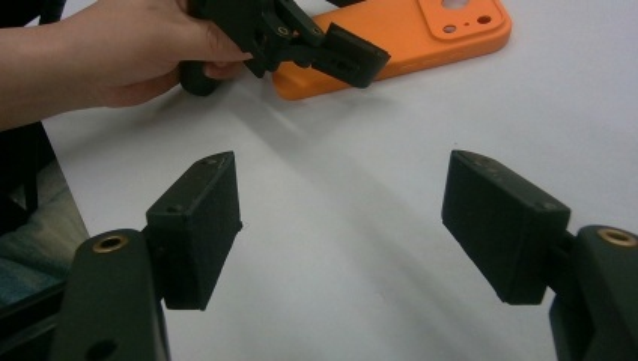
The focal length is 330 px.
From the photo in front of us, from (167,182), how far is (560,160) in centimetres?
22.5

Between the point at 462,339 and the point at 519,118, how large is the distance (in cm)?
11.5

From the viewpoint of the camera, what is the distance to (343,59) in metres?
0.177

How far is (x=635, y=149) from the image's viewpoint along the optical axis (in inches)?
5.77

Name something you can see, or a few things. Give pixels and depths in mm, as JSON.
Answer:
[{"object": "case", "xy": [407, 45], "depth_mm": 204}]

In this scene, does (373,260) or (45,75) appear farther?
(45,75)

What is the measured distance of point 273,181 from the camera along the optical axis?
0.195m

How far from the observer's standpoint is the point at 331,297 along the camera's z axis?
15.1 cm

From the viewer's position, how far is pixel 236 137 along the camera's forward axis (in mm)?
222

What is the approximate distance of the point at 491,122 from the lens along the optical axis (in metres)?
0.174

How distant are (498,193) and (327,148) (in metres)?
0.126

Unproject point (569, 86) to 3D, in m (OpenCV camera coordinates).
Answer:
(0.133, -0.050, 0.172)

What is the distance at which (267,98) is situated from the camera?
23.4cm

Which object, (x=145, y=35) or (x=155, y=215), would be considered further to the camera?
(x=145, y=35)

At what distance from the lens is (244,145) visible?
216 mm

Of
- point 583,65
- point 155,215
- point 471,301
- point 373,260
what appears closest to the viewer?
point 155,215

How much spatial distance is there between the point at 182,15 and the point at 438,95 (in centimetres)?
15.6

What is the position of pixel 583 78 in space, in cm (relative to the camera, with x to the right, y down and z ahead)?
(14.0, -5.4, 17.2)
